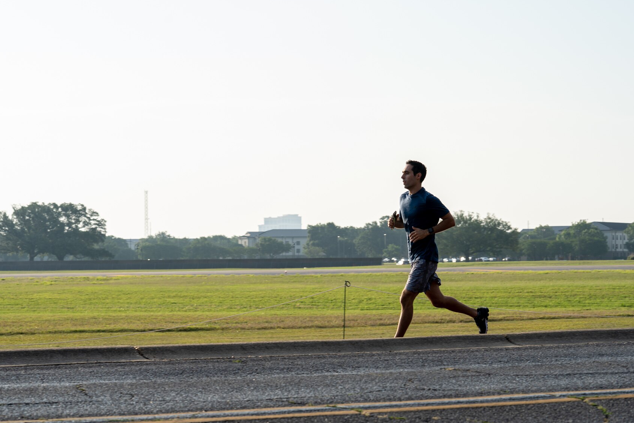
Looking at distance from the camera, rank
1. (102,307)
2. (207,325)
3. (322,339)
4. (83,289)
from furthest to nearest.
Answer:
1. (83,289)
2. (102,307)
3. (207,325)
4. (322,339)

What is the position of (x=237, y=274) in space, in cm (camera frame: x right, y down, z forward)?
(-521, 417, 4998)

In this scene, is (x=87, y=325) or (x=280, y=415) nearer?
(x=280, y=415)

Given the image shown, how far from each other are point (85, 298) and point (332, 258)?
165 ft

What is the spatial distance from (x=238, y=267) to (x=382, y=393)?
67641mm

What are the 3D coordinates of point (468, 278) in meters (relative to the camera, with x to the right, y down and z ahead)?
(8.30, 3.68, 41.78)

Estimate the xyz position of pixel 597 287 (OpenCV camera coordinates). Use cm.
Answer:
(1101, 298, 3004)

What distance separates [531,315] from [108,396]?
42.4 ft

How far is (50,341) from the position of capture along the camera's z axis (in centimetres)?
1241

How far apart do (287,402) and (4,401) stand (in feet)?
7.23

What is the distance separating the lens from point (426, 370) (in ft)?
24.2

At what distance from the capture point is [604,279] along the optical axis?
123ft

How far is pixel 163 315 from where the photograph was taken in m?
19.4

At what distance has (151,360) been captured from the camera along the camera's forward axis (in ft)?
27.7

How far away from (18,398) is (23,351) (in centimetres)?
253

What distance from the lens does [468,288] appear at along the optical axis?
31791mm

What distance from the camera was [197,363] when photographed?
795 centimetres

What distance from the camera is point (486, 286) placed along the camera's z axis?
3236cm

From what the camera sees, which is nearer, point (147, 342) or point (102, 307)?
point (147, 342)

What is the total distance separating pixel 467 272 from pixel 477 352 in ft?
143

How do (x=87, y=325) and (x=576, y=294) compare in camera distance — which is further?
(x=576, y=294)

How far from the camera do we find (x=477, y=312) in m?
9.98

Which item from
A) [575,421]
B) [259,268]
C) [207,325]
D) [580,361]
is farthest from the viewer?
[259,268]
